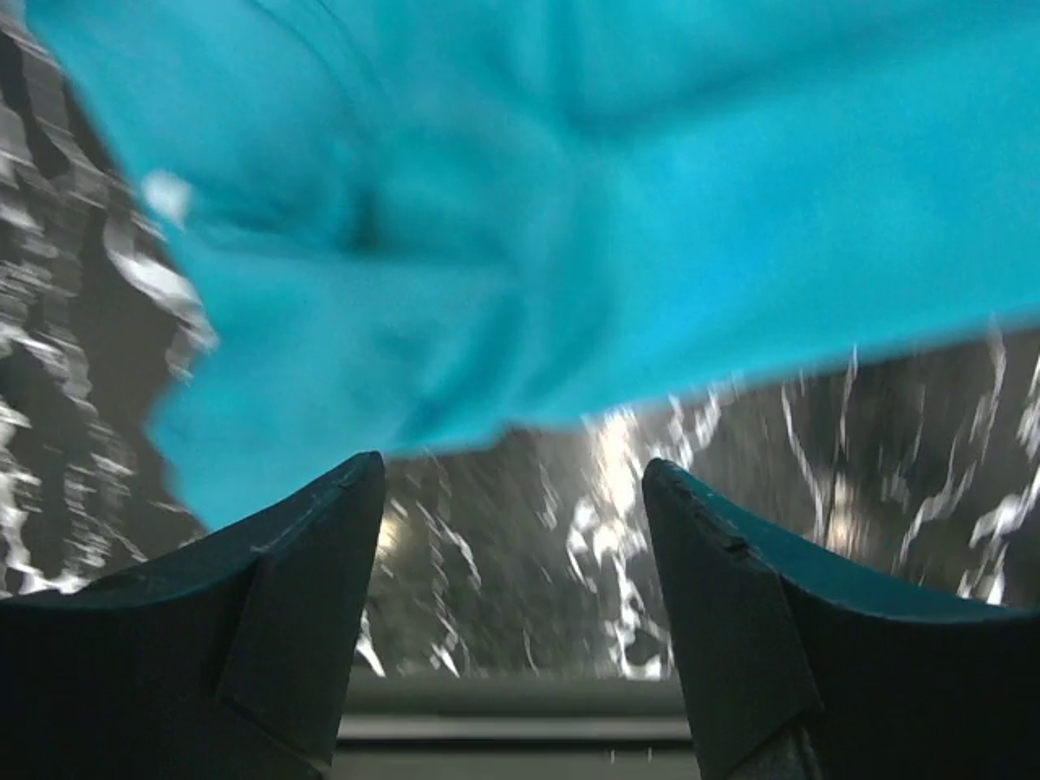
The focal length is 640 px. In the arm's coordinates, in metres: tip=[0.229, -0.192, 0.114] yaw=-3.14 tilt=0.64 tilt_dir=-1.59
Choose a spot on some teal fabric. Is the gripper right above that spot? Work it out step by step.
Teal fabric: pixel (478, 218)
Going straight down, the gripper lands at: (513, 390)
Error right in the picture ≈ -0.014 m
Error up in the picture ≈ 0.063 m
Picture right, in the arm's axes = (cos(yaw), sin(yaw)) = (cos(-3.14), sin(-3.14)) = (-1.000, -0.002)
Picture up, in the arm's axes = (-sin(yaw), cos(yaw)) = (0.002, -1.000)
Move = error right × picture right + error up × picture up = -0.014 × (-1.000, -0.002) + 0.063 × (0.002, -1.000) = (0.014, -0.063) m
Target = tip + move = (0.229, -0.192) + (0.014, -0.063) = (0.243, -0.255) m
Distance to move = √(0.014² + (-0.063)²) = 0.065 m
Lined up (within 0.02 m)? 0.065 ≥ 0.02, so no
